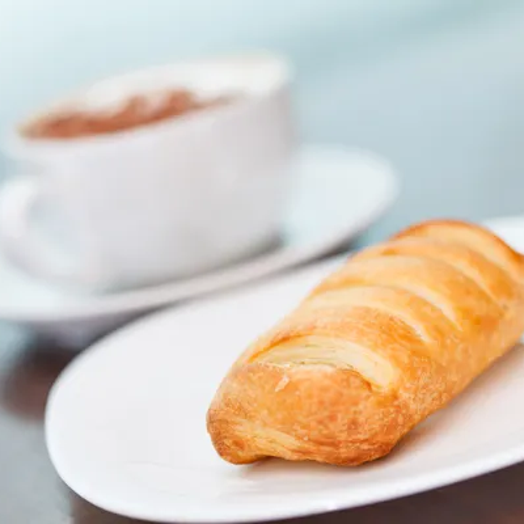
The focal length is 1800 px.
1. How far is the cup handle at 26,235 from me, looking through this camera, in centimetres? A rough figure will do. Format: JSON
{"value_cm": 62}
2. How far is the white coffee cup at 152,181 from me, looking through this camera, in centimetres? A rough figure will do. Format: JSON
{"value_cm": 60}
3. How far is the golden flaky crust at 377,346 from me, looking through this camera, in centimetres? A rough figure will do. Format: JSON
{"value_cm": 46}
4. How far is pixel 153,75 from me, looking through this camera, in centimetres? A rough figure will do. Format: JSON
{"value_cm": 71}
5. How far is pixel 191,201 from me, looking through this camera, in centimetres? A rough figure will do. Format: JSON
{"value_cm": 61}
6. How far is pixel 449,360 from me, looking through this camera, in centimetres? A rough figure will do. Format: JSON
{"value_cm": 46}
